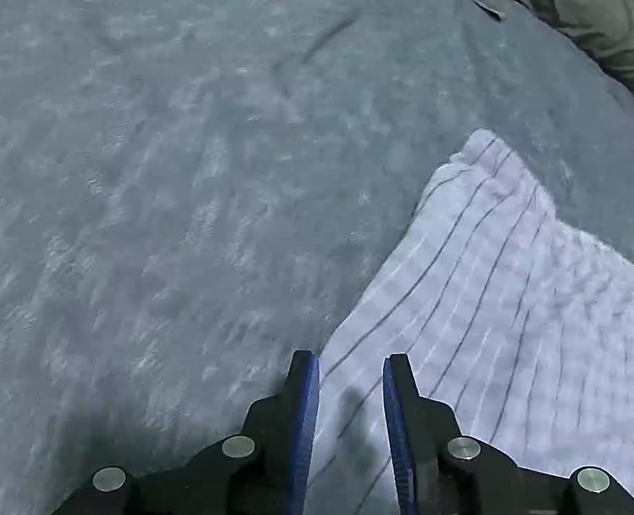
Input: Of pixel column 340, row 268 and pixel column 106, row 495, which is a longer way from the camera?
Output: Of pixel column 340, row 268 and pixel column 106, row 495, the one farther from the camera is pixel column 340, row 268.
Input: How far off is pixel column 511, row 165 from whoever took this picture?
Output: Along the camera's viewing axis, pixel column 511, row 165 is 26.1cm out.
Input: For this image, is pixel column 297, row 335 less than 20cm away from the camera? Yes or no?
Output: yes
